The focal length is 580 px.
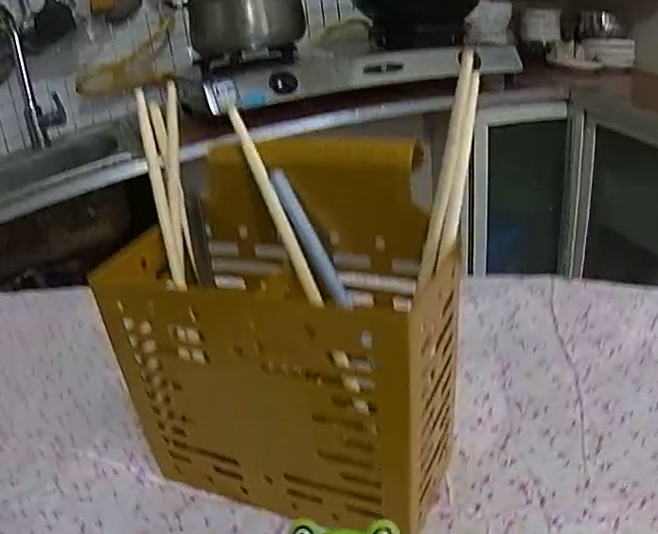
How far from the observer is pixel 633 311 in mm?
408

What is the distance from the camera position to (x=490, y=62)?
48.08 inches

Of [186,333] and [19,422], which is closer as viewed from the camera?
[186,333]

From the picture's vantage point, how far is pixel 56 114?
1241 millimetres

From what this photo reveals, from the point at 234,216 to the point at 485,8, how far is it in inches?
57.26

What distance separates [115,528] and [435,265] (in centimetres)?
21.4

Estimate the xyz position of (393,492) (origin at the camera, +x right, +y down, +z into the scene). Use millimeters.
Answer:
(28, 96, 235)

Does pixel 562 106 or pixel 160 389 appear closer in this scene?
pixel 160 389

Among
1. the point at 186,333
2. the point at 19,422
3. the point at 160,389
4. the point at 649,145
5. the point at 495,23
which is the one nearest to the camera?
the point at 186,333

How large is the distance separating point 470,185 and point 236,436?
1.10 metres

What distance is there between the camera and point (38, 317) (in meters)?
0.50

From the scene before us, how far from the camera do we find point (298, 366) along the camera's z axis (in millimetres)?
223

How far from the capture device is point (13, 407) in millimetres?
375

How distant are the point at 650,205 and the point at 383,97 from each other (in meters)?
0.63

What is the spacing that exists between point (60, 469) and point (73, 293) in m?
0.25

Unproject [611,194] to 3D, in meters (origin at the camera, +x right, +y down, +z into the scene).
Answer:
(0.658, -0.201, 1.267)

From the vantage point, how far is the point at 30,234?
0.98 meters

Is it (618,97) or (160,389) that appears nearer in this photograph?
(160,389)

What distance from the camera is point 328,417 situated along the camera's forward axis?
229 millimetres

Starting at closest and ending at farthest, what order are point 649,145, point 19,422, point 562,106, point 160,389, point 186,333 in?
1. point 186,333
2. point 160,389
3. point 19,422
4. point 649,145
5. point 562,106

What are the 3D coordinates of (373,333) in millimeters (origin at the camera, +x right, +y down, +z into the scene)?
(15, 23, 202)

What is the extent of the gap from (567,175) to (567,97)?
0.20m

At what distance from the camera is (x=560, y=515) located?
25.4cm
